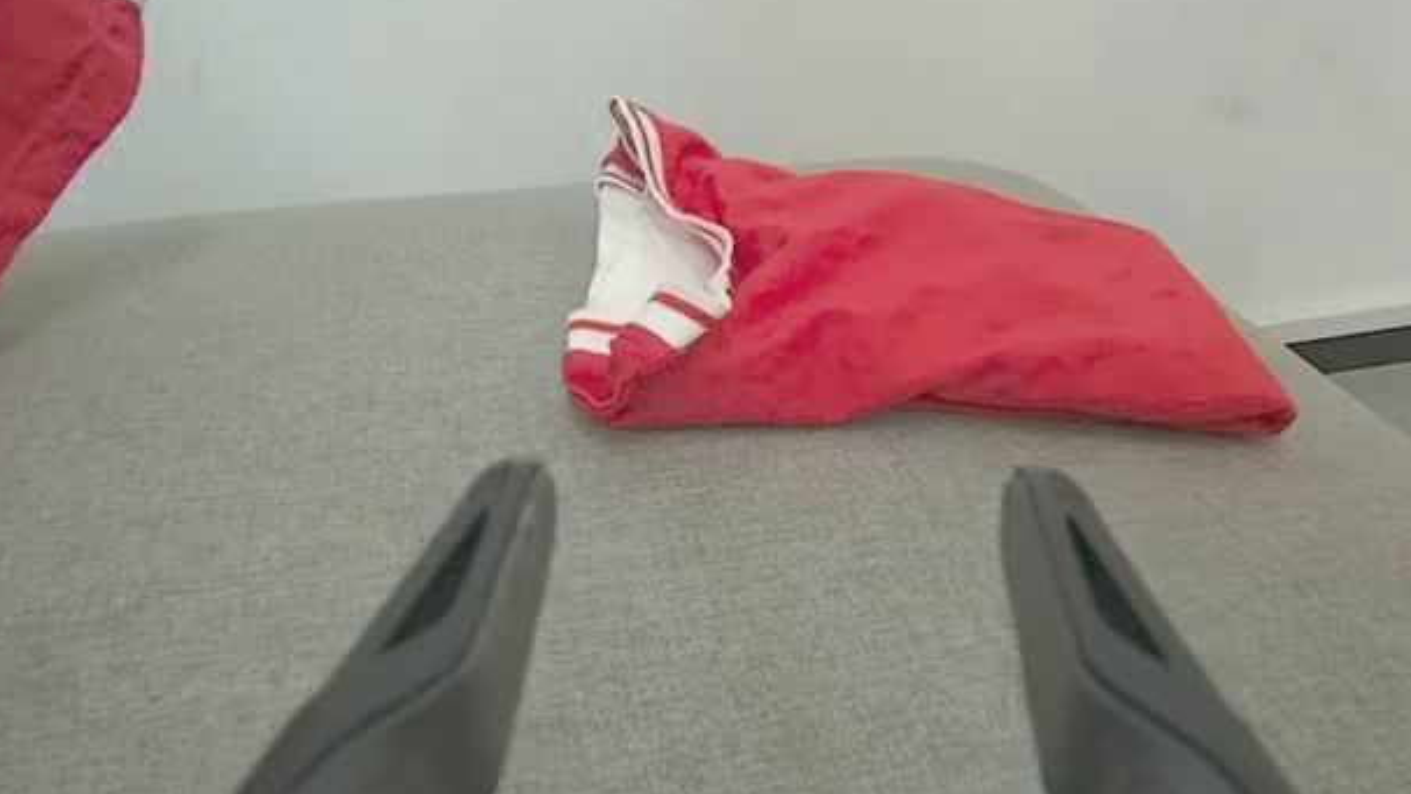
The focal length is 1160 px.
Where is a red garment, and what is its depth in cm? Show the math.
Pixel: (811, 299)
Endpoints: (599, 257), (1286, 426)
Size in pixels = √((1286 − 599)² + (426 − 257)²) = 707 px
True size ≈ 21.6 cm
Distance from the camera = focal length × true size / size in pixels = 1160 × 21.6 / 707 = 35.4 cm
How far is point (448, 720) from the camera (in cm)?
8.3
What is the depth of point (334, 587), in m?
0.264
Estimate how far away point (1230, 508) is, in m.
0.313
